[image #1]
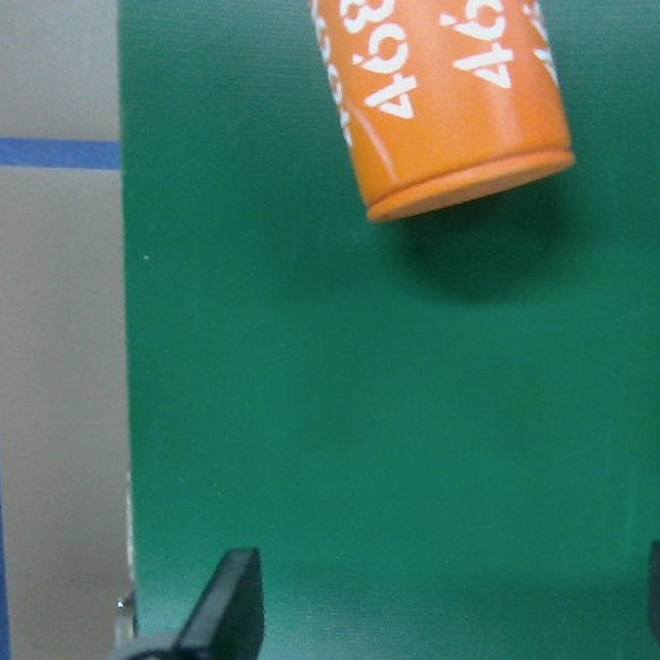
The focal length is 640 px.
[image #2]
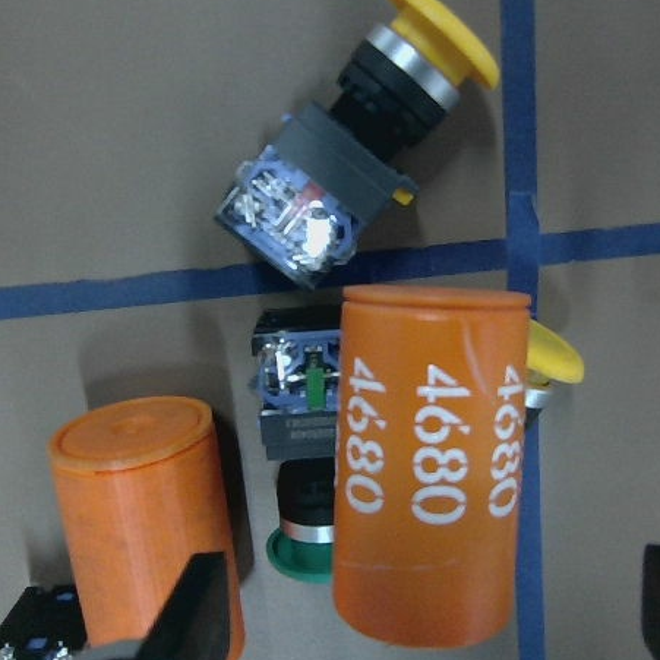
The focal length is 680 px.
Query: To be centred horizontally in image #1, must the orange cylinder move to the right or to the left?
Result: left
